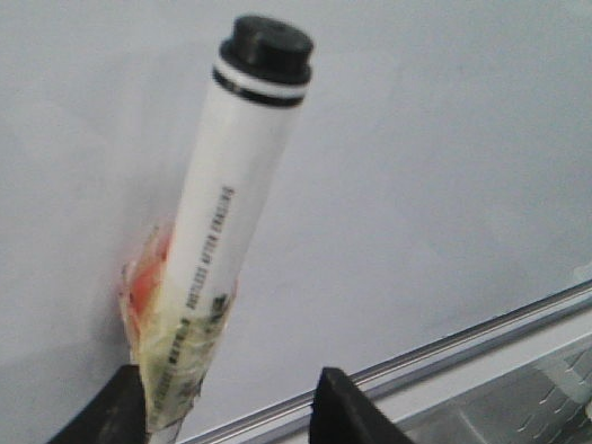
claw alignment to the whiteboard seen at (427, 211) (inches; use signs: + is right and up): [2.5, 0.8]
